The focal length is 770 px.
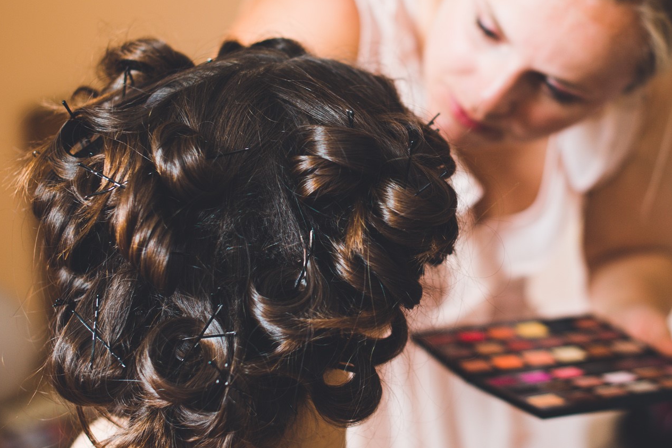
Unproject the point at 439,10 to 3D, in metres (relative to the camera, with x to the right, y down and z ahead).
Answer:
(0.11, -0.22, 0.78)

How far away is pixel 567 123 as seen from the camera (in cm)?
77

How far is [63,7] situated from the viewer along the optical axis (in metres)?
1.15

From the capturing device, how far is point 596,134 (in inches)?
39.1

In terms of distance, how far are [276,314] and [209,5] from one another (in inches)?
35.9

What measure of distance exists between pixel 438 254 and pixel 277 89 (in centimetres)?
15

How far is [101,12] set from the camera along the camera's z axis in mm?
1173

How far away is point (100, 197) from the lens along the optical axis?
19.1 inches

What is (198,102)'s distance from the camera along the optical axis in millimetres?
494

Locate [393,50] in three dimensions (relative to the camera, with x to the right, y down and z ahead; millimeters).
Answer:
(65, -196, 859)

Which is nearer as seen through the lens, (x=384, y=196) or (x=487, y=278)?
(x=384, y=196)

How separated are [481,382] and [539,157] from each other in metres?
0.45

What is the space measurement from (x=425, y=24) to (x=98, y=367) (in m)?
0.55

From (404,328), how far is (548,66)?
311 millimetres

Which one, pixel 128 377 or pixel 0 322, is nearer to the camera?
pixel 128 377

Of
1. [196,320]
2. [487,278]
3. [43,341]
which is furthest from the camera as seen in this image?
[43,341]

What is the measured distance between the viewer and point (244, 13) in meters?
0.79

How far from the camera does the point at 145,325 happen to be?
1.63 feet

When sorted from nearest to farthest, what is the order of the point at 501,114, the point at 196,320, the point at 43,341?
the point at 196,320, the point at 501,114, the point at 43,341

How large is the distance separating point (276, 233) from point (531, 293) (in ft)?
2.56

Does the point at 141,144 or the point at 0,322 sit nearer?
the point at 141,144

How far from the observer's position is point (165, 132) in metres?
0.47

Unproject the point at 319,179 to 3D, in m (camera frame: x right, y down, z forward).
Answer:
(-0.01, -0.03, 0.46)
